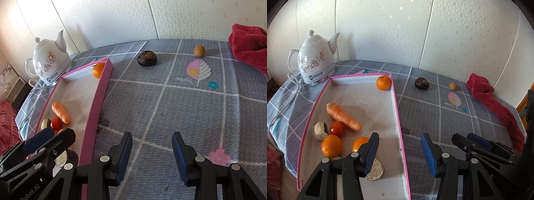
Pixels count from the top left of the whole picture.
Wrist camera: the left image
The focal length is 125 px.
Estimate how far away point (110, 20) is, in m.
0.32
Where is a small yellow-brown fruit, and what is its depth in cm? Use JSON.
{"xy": [199, 50], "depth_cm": 23.0}
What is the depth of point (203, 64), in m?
0.23
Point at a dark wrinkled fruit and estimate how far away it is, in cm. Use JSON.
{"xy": [147, 58], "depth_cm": 24.6}
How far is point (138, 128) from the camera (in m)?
0.18
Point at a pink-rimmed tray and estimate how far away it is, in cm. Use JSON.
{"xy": [98, 102], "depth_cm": 20.7}
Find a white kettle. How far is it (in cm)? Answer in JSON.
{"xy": [49, 61], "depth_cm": 29.8}
